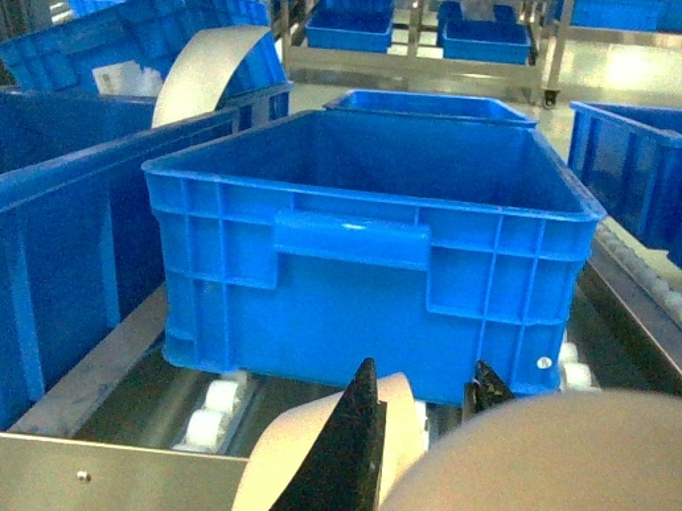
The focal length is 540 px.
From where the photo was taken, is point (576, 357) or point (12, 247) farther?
point (576, 357)

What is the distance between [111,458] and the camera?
0.330 m

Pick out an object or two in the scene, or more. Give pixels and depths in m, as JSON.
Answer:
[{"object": "tray", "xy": [497, 300], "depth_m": 0.356}]

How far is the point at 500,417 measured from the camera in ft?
0.219

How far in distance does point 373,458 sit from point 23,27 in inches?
46.55

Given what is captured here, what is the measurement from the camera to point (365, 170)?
0.779m

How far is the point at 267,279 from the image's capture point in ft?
1.281

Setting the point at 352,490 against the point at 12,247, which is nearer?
the point at 352,490

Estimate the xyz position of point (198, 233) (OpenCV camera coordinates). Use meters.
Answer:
(-0.099, -0.016, 0.384)

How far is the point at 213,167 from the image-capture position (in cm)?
47.0

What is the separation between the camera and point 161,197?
37.9cm

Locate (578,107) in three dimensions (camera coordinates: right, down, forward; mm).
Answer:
(485, -303, 1043)

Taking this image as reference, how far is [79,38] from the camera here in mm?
788

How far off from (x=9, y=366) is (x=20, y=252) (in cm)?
7.7

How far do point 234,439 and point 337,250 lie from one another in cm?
17.3

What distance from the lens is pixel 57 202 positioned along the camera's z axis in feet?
1.195

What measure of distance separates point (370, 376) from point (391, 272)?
0.269m

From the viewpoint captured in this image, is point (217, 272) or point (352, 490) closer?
point (352, 490)
